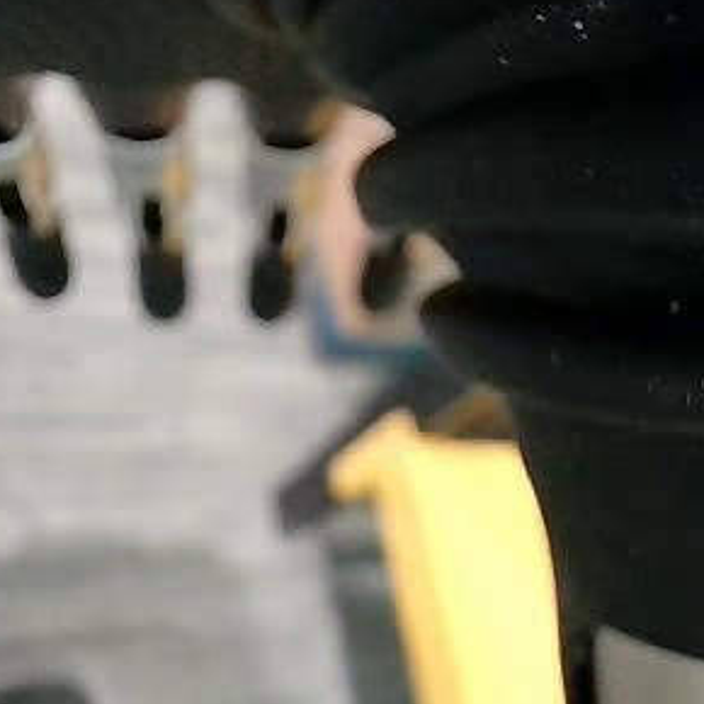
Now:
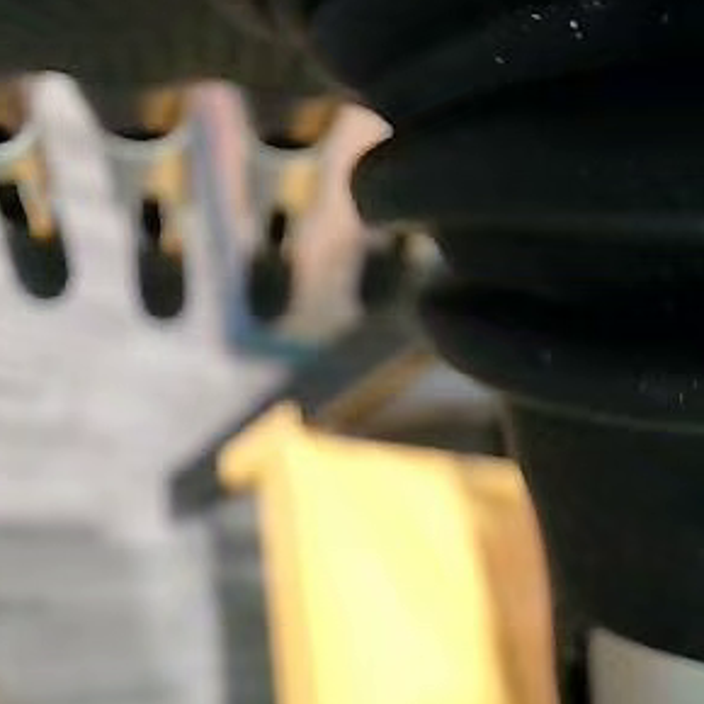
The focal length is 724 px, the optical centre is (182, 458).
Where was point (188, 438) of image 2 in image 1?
[292, 453]
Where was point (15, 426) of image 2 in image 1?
[123, 456]
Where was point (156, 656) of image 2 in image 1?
[281, 672]
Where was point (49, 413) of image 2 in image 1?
[153, 441]
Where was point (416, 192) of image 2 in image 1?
on the gripper
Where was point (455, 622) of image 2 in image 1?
hidden
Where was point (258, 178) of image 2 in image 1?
on the gripper
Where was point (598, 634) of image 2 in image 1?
on the gripper
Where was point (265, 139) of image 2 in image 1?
on the gripper
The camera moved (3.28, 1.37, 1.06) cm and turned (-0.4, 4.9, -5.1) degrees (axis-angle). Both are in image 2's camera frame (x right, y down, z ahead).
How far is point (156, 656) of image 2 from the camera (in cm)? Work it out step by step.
In image 1: (281, 672)
Lens distortion: small
Without the rotation = (281, 672) rotated by (0.4, -4.9, 5.1) degrees = (199, 670)
Shift in x = 199 − 156 = 43 px
Pixels from centre = 199 − 182 = 17 px
Depth = (focal length × move right − pixels from centre × move ahead) / shift = (724 × 3.28 − 17 × 1.06) / 43 = (2374.72 − 18.02) / 43 = 2356.7 / 43 = 54.8 cm
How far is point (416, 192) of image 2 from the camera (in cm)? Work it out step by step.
In image 1: it moves with the camera, so can't triangulate
Depth by eye ≈ 6.2 cm
